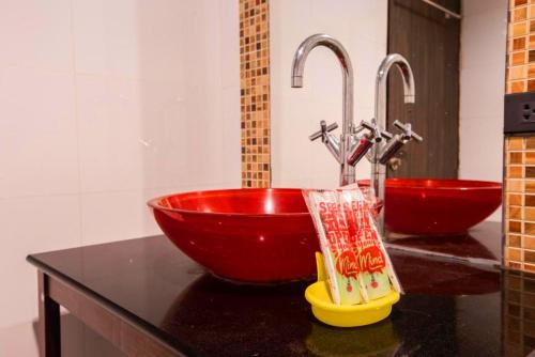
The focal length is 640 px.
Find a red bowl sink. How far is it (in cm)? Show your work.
Pixel: (243, 232)
Edges: (149, 204), (318, 247)
Size in the image = sqrt((318 - 149)**2 + (247 - 204)**2) = 174 px
Real size ~ 28.1 cm
Distance from the camera = focal length * real size / size in the image = 640 * 28.1 / 174 = 103.4 cm
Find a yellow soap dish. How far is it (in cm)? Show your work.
Pixel: (345, 310)
Edges: (305, 291), (386, 316)
Size in the image = sqrt((386 - 305)**2 + (316 - 291)**2) = 85 px
Real size ~ 12.1 cm
Distance from the camera = focal length * real size / size in the image = 640 * 12.1 / 85 = 91.1 cm
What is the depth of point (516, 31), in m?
1.123
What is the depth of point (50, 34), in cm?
141.3
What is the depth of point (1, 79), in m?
1.345
